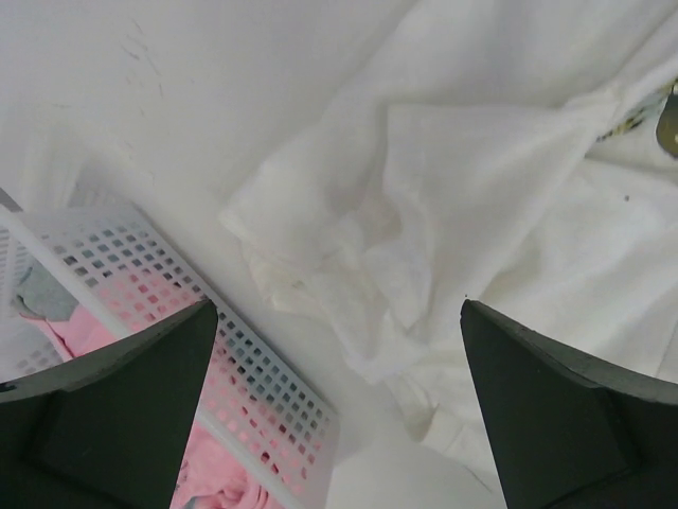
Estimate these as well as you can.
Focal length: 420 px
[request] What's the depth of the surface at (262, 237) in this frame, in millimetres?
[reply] 313 millimetres
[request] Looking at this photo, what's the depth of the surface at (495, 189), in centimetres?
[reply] 21.4 centimetres
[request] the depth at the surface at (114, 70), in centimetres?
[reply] 30.7 centimetres
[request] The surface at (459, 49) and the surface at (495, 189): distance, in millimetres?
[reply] 70 millimetres
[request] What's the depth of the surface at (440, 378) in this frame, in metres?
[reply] 0.289 metres
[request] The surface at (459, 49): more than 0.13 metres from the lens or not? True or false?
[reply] true
